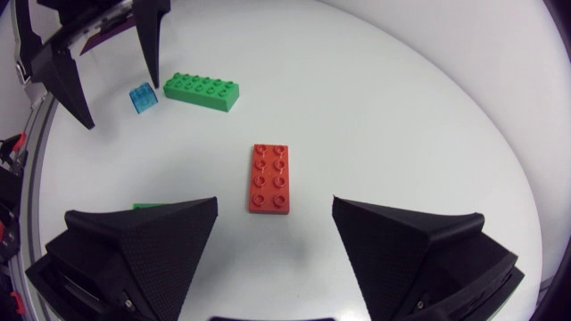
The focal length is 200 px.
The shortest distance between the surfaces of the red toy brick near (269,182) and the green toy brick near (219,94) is 2.4 inches.
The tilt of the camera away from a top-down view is 33°.
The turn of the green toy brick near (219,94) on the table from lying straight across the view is 17°.
